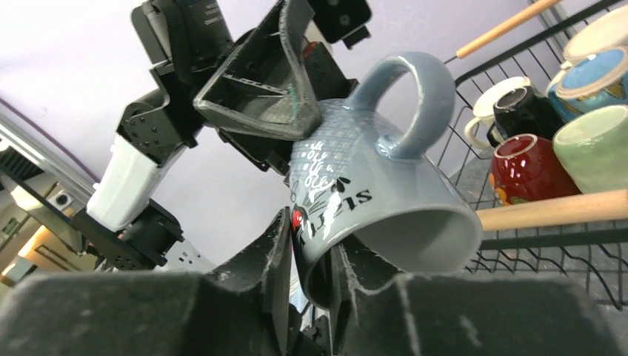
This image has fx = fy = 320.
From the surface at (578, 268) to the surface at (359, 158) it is 40.4 centimetres.
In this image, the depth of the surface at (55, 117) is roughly 73.1 centimetres.
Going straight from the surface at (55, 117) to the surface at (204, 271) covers 54.7 centimetres.
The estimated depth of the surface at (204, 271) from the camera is 52.8 centimetres.
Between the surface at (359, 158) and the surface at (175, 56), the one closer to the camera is the surface at (359, 158).
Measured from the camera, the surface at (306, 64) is 22.7 centimetres away.
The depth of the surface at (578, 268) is 37.0 centimetres.
